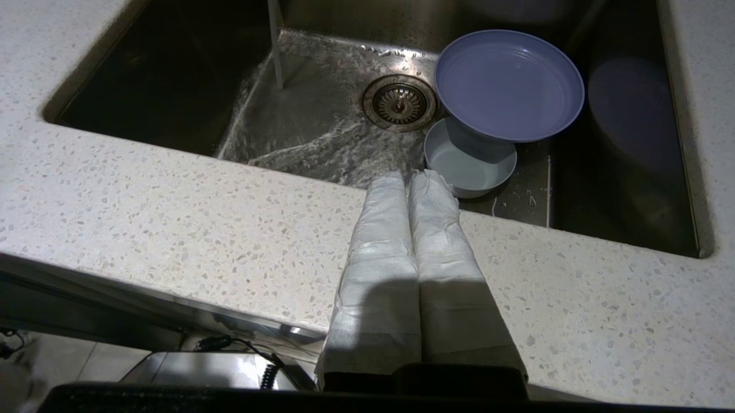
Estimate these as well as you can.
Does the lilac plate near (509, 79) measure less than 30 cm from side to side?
Yep

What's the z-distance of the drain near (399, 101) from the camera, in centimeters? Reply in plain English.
In this image, the depth of the drain near (399, 101) is roughly 56.8 cm.

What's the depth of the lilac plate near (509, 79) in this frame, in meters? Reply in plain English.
In this image, the depth of the lilac plate near (509, 79) is roughly 0.502 m.

